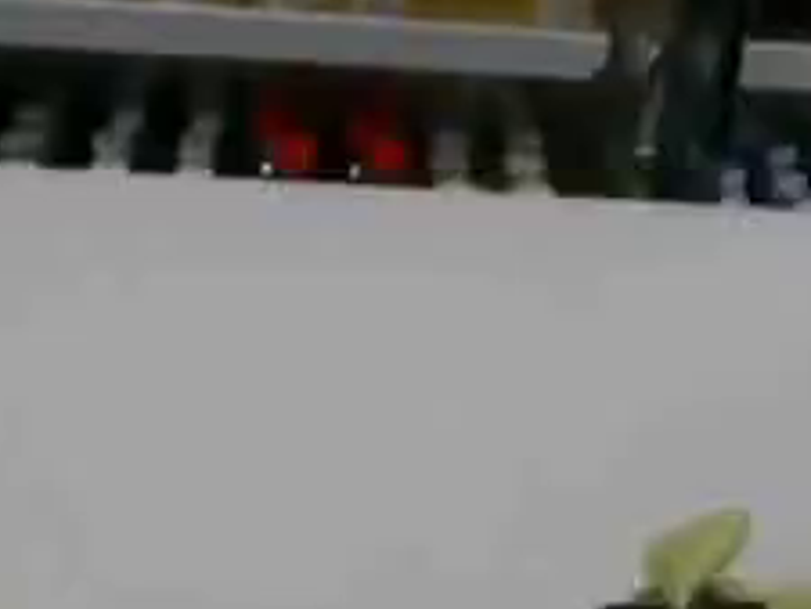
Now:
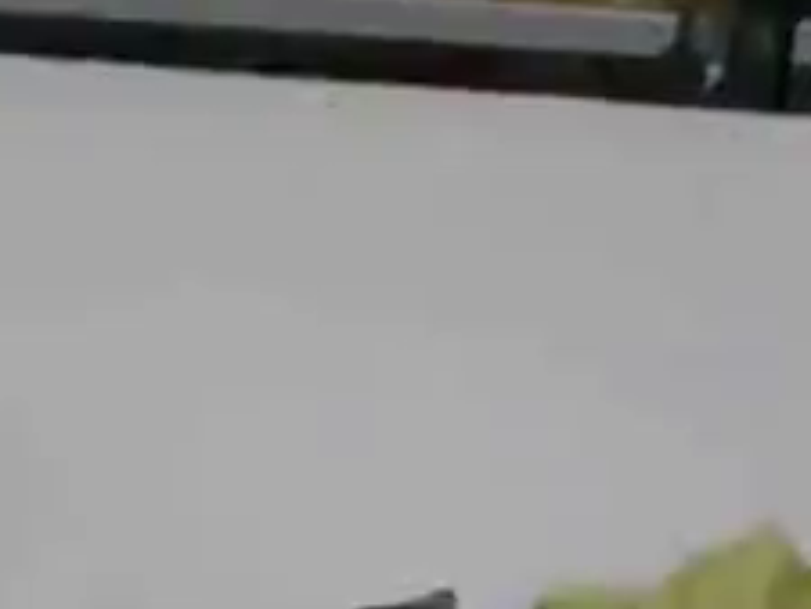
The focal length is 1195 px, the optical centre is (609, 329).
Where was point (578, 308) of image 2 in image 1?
[502, 541]
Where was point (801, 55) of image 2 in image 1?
[747, 80]
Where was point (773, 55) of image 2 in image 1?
[715, 80]
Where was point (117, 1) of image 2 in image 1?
out of view
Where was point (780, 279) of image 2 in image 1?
[762, 467]
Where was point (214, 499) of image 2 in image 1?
out of view
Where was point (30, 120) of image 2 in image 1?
out of view
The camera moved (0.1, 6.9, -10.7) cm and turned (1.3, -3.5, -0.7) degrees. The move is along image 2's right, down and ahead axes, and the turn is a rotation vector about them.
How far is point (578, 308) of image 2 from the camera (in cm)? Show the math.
Same point in image 1: (502, 541)
Lens distortion: small
Corrected for the turn = (502, 541) rotated by (-1.3, 3.5, 0.7) degrees = (572, 567)
Disparity in y = 567 - 308 = 259 px
Pixels from centre = 567 - 329 = 238 px
Depth = (focal length * move down - pixels from centre * move ahead) / disparity = (1195 * 6.9 - 238 * (-10.7)) / 259 = (8245.5 - (-2546.6)) / 259 = 10792.1 / 259 = 41.7 cm
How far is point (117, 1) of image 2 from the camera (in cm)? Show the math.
Same point in image 1: out of view, so can't triangulate
Depth ~ 101.5 cm
